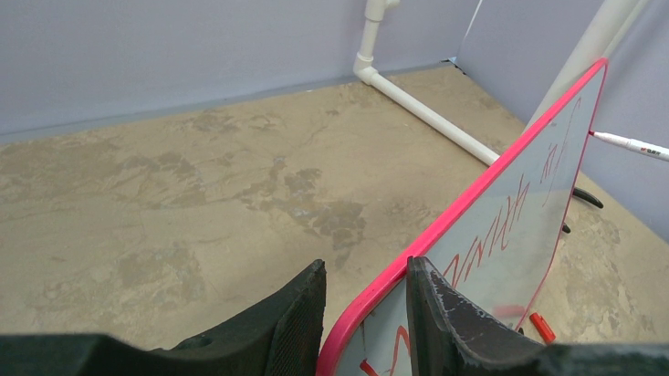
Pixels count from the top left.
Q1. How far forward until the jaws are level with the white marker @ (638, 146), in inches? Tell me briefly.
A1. Along the gripper's pointing direction, the white marker @ (638, 146) lies ahead of the fingertips by 6.7in.

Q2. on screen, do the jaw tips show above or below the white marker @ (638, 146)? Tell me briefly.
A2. In the photo, the jaw tips are below the white marker @ (638, 146).

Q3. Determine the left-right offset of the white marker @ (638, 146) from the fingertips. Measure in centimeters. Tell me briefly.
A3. The off-center distance of the white marker @ (638, 146) from the gripper centerline is 21.5cm right.

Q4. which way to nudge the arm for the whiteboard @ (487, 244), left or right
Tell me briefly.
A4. Relative to the gripper, the whiteboard @ (487, 244) is on the right.

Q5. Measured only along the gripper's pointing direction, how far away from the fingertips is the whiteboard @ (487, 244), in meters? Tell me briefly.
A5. Depth-wise, along the approach, the whiteboard @ (487, 244) lies in front of the fingers by 0.059m.

